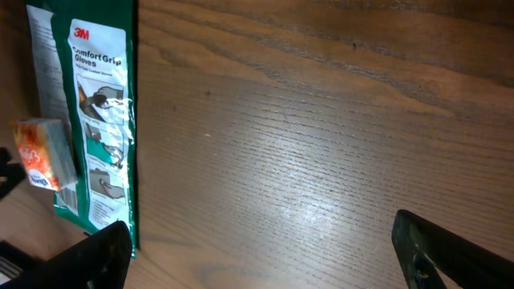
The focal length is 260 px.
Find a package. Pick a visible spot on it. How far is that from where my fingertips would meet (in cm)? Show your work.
Where the fingertips would meet: at (254, 239), depth ≈ 9.5 cm
Package: at (40, 136), depth ≈ 26.1 cm
Ahead = object depth - fingertip depth = 26.1 - 9.5 = 16.6 cm
Right of the fingertips ≈ -21.7 cm
Down from the fingertips ≈ -4.1 cm
Distance = sqrt(ahead^2 + right^2 + down^2) = sqrt(16.6^2 + (-21.7)^2 + (-4.1)^2) = 27.6 cm
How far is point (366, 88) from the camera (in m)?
0.162
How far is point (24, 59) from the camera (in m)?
0.285
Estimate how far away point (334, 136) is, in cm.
18.0
